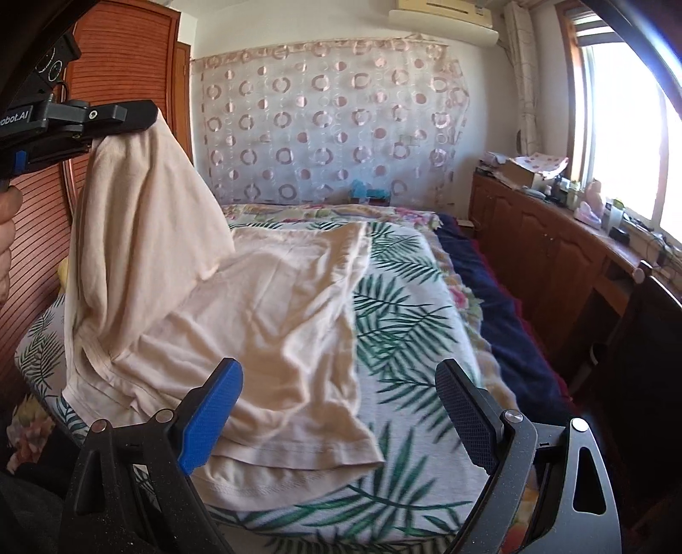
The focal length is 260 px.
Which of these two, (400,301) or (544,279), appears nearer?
(400,301)

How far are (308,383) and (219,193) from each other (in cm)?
252.7

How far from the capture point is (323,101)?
172.7cm

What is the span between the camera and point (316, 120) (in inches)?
72.02

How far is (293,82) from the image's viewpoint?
1629 millimetres

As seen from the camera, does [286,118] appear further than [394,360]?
Yes

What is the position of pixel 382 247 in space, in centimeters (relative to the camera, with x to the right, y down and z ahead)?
(6.5, -6.7, 40.3)

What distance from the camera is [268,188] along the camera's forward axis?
2.185 meters

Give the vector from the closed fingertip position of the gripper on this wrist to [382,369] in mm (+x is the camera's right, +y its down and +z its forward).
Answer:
(33, 27, 80)

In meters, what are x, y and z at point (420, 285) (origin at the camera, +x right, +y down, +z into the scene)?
(0.096, -0.007, 0.311)

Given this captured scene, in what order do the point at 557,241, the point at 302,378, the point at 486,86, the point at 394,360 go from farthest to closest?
the point at 486,86 > the point at 557,241 > the point at 394,360 > the point at 302,378

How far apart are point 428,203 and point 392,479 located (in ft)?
7.507

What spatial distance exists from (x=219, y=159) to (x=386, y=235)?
2.254 metres

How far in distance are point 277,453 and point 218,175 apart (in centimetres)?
253.8

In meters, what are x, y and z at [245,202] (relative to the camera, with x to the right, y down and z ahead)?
(-0.872, -0.817, 2.268)

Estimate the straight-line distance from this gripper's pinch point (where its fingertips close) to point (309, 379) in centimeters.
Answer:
6.7

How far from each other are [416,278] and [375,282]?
53mm

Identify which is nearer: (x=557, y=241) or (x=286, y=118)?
(x=557, y=241)

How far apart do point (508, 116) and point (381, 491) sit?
8.465 feet

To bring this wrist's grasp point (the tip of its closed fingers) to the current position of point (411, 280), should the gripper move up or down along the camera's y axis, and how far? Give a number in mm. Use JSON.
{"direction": "up", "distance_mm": 50}

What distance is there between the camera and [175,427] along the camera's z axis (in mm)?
63

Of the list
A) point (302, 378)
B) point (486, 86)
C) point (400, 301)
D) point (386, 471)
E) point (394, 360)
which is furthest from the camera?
point (486, 86)

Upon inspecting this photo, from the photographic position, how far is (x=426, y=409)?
0.175 m

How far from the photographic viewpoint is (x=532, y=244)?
1225mm

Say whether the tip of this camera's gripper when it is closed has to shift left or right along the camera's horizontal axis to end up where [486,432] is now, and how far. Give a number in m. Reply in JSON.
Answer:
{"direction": "right", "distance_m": 0.044}

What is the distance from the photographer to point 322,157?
2010 mm

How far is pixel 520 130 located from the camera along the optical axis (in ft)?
5.162
